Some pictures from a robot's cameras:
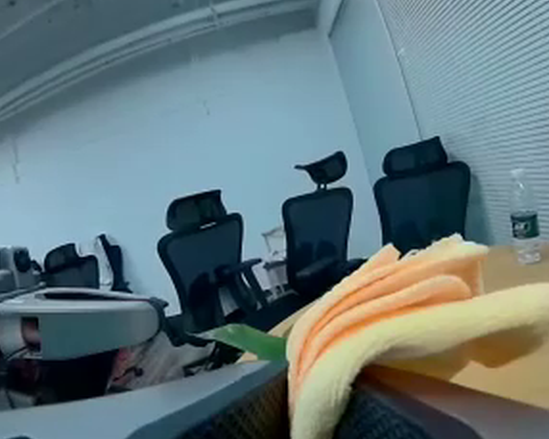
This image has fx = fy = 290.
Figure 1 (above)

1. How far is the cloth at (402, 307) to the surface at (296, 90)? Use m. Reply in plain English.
As the crow flies, the cloth at (402, 307) to the surface at (296, 90) is 3.02 metres.
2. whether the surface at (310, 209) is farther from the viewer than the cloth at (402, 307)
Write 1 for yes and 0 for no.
1
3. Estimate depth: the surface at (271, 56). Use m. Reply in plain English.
The surface at (271, 56) is at a depth of 2.80 metres.
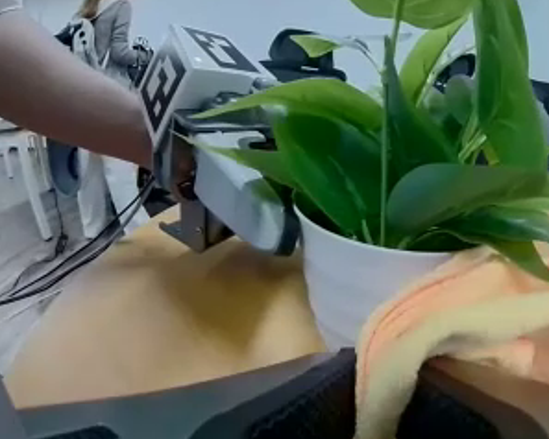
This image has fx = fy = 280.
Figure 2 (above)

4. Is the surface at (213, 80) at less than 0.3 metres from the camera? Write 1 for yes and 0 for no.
1
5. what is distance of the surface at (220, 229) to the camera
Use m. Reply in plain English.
The camera is separated from the surface at (220, 229) by 0.23 metres.
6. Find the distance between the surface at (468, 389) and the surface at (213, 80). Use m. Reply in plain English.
The distance from the surface at (468, 389) to the surface at (213, 80) is 0.21 metres.
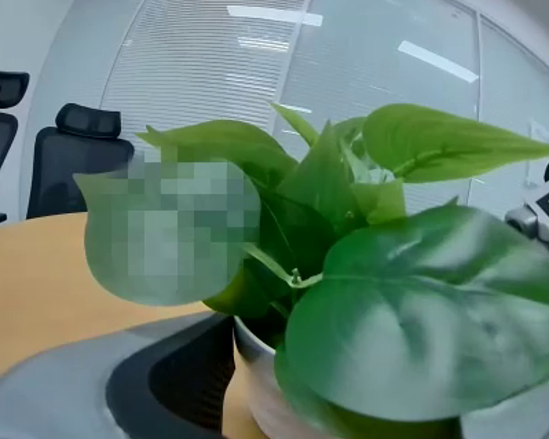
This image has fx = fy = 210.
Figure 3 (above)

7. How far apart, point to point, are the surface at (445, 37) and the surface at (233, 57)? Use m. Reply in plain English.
A string stretched from the surface at (445, 37) to the surface at (233, 57) would measure 1.28 metres.
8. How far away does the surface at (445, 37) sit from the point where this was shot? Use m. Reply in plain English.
The surface at (445, 37) appears at a camera distance of 0.72 metres.
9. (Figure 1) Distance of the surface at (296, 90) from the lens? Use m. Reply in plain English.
The distance from the camera to the surface at (296, 90) is 2.80 metres.
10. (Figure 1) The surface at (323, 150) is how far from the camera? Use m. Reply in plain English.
From the lens, the surface at (323, 150) is about 2.81 metres away.
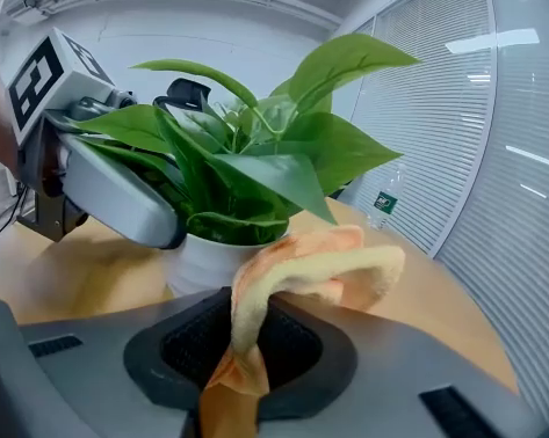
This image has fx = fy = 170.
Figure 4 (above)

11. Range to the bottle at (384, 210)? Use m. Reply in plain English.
The bottle at (384, 210) sits 0.55 metres from the camera.
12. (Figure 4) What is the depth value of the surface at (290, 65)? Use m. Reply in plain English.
The surface at (290, 65) lies at roughly 2.07 metres from the camera.
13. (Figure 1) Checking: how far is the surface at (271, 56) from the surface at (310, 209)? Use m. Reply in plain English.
Taking depth into account, the surface at (271, 56) and the surface at (310, 209) are 2.00 metres apart.
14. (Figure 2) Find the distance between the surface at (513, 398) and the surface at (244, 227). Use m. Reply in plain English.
distance from the surface at (513, 398) to the surface at (244, 227) is roughly 0.13 metres
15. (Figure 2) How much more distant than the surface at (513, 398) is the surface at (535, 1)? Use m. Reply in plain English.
The surface at (535, 1) is farther from the camera than the surface at (513, 398) by 0.95 metres.
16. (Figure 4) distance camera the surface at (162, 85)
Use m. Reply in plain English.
By my estimate, the surface at (162, 85) is 1.88 metres from the camera.
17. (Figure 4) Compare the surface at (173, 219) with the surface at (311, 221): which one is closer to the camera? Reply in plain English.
Out of the surface at (173, 219) and the surface at (311, 221), closest to the camera is the surface at (173, 219).
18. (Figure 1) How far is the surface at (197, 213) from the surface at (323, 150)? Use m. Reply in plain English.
Straight-line distance, the surface at (197, 213) to the surface at (323, 150): 1.70 metres.
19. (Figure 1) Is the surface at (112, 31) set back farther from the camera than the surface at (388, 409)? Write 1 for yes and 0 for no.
1
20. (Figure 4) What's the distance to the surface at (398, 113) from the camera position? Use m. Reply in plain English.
The surface at (398, 113) is at a depth of 0.91 metres.
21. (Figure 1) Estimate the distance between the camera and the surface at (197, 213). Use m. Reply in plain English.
The surface at (197, 213) has a depth from the camera of 1.52 metres.
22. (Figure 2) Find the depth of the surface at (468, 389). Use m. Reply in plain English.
The depth at the surface at (468, 389) is 0.06 metres.
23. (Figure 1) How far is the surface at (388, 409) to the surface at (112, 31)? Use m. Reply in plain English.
Between the surface at (388, 409) and the surface at (112, 31), the distance is 3.84 metres.
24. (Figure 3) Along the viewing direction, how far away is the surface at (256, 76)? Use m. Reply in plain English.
The camera sees the surface at (256, 76) at a depth of 0.93 metres.
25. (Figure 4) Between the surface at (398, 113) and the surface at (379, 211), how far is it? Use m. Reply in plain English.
The Euclidean distance from the surface at (379, 211) to the surface at (398, 113) measures 0.85 metres.
